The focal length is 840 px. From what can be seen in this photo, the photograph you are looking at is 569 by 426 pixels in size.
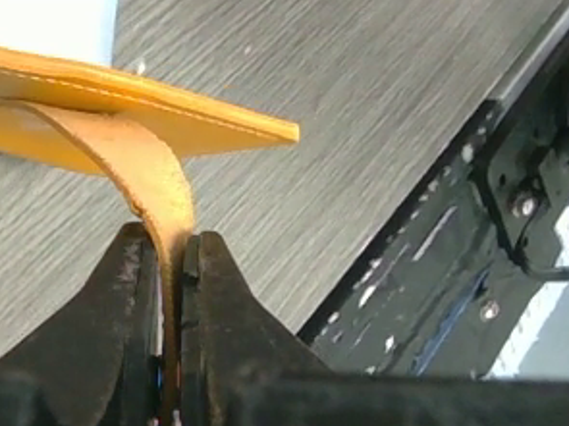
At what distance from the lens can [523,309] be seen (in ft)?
1.512

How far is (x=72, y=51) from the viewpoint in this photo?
23.4cm

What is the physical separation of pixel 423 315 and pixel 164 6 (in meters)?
0.203

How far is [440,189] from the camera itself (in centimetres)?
40.4

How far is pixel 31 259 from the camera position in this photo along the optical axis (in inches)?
9.69

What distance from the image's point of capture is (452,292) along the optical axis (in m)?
0.418

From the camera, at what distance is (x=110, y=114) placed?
0.144 metres

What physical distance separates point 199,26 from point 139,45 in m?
0.027

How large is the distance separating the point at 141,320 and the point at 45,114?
0.056 metres

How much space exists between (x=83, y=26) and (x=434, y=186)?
0.212 m

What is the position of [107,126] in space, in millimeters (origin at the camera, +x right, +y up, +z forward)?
(-31, 15, 141)

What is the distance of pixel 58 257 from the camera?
254 mm

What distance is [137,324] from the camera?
3.79 inches

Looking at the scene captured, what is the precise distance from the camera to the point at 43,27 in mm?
226

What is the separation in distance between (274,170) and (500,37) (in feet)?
0.569

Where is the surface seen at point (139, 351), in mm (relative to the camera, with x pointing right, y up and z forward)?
(-16, -15, 91)

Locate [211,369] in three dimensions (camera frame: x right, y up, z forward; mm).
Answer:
(-7, -15, 83)
